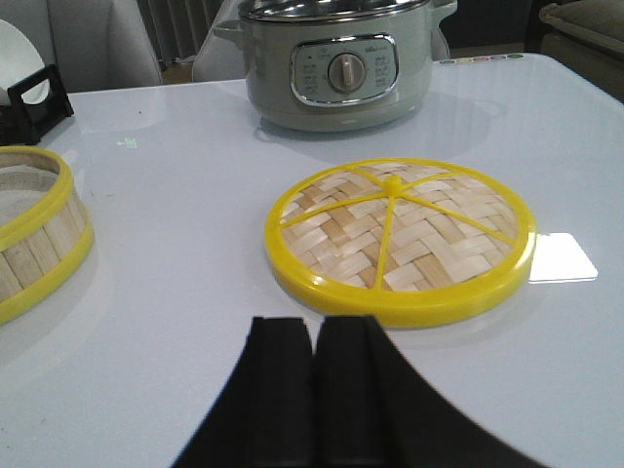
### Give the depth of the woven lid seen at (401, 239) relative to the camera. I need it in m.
0.353 metres.

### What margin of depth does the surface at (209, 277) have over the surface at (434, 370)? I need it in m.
0.095 metres.

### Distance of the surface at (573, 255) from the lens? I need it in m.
0.374 metres.

